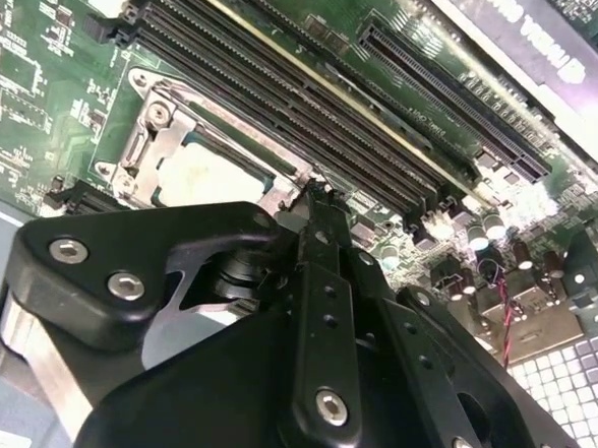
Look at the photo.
> closest to cam between the spot at 140,81 and the spot at 341,296?
the spot at 341,296
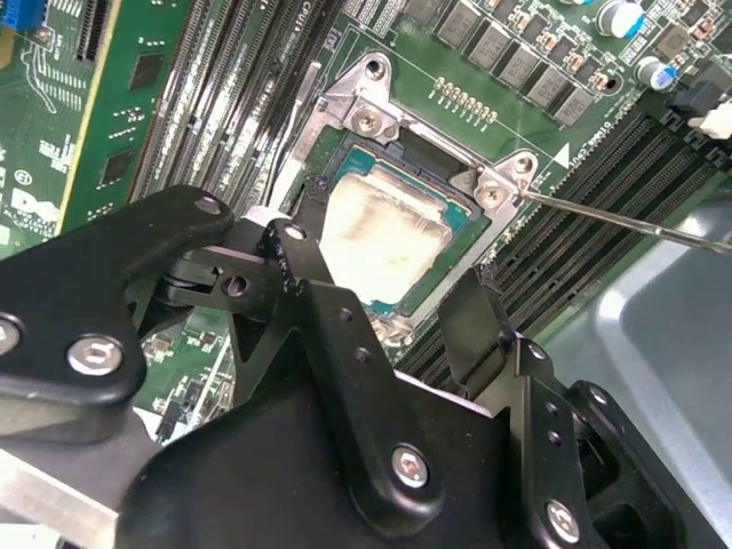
> closest to cam between the spot at 619,46 and the spot at 619,486?
the spot at 619,486
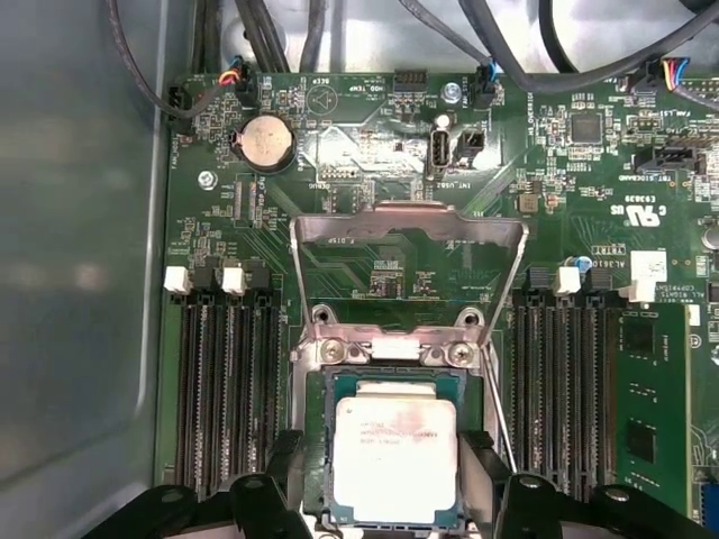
> closest to cam between the spot at 129,58 and the spot at 229,447?
the spot at 129,58
